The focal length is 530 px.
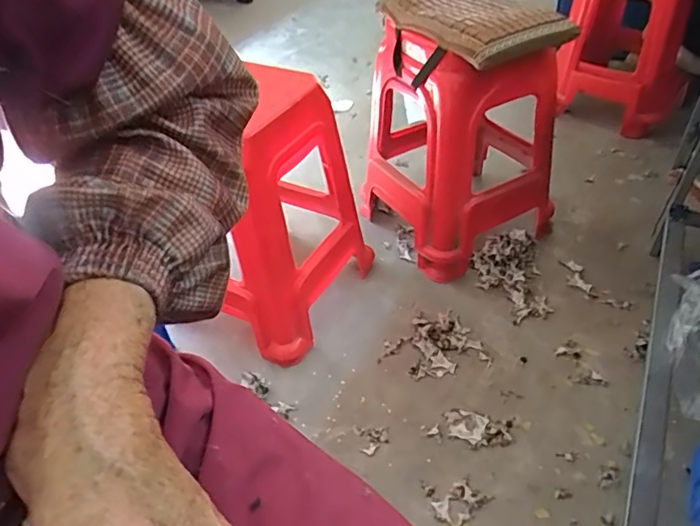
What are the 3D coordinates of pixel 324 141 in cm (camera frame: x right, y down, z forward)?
(-5.2, -24.8, 110.0)

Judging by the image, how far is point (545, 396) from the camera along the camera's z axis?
103.6cm

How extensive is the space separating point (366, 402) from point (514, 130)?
2.715ft

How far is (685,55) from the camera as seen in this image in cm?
163.7

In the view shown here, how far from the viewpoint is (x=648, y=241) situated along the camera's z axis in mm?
1336

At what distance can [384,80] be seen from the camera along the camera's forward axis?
1259mm

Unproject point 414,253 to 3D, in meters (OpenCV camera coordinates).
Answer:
(0.164, -0.024, 1.340)

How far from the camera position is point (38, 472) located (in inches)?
6.95

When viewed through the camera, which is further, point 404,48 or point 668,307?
point 404,48

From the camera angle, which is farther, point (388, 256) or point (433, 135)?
point (388, 256)

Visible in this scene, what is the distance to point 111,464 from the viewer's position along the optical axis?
17.6cm

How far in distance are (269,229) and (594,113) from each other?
1.30 meters

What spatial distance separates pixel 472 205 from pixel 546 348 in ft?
1.15

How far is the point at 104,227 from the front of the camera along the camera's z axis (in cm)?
23.7

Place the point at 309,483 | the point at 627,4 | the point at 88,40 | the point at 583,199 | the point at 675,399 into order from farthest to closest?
the point at 627,4
the point at 583,199
the point at 675,399
the point at 309,483
the point at 88,40

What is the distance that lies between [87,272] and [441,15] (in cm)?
105.5

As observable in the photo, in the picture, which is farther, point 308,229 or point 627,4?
point 627,4

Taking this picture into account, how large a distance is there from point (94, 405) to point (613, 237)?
55.72 inches

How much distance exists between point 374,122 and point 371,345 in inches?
23.24

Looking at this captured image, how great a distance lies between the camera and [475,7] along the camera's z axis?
3.547 feet

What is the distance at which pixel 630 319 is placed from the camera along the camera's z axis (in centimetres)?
116.6

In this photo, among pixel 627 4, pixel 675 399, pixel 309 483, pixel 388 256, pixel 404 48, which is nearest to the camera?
pixel 309 483

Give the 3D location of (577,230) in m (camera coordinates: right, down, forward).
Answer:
(0.614, -0.087, 1.415)
